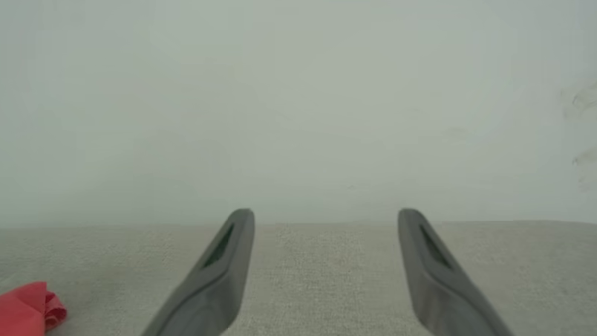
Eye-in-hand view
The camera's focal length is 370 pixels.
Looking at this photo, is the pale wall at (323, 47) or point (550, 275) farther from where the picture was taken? Looks like the pale wall at (323, 47).
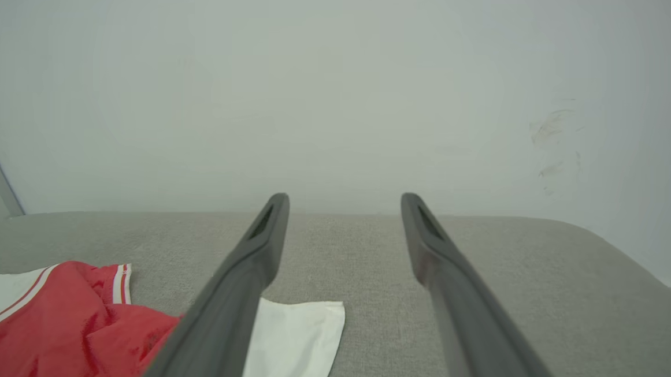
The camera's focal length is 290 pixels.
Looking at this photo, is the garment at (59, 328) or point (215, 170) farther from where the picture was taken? Looks like point (215, 170).
